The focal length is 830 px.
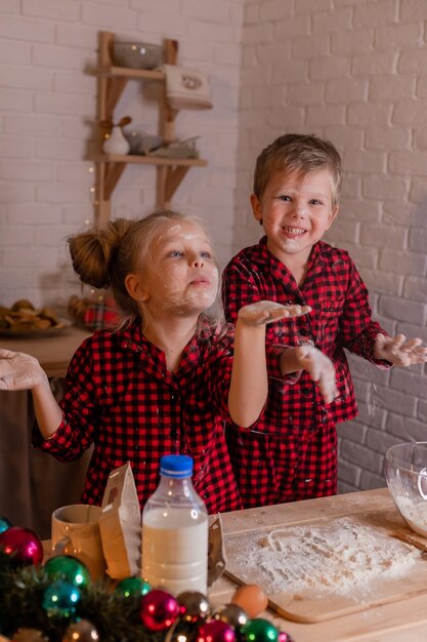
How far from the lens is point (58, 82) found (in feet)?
11.0

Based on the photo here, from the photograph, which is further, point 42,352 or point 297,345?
point 42,352

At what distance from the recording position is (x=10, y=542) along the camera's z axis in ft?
3.62

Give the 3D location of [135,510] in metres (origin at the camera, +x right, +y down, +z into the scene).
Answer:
(-0.12, 0.28, 1.25)

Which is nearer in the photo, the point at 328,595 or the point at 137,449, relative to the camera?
the point at 328,595

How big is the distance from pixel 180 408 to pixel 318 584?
0.56 meters

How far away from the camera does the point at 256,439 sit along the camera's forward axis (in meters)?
2.12

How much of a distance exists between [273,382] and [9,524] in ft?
3.31

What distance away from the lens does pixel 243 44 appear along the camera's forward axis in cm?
382

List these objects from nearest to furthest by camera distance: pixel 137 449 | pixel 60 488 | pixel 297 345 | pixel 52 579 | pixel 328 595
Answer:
pixel 52 579, pixel 328 595, pixel 137 449, pixel 297 345, pixel 60 488

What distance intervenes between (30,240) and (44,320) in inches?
20.5

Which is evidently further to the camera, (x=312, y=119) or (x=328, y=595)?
(x=312, y=119)

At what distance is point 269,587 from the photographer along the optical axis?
1.25m

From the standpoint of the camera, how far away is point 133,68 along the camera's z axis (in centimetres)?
339

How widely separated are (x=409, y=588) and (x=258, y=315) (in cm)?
48

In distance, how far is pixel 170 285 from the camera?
1.66 m

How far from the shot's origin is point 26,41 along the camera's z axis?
10.7ft

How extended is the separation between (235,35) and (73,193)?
1.08 m

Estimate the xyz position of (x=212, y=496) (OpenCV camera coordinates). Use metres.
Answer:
(0.00, 0.37, 1.77)

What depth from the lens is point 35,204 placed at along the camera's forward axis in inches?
133

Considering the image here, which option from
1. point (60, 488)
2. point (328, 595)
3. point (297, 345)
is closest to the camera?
point (328, 595)

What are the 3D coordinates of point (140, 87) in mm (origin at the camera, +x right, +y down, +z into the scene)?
(-313, -1004, 3598)

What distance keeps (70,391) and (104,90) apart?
203cm
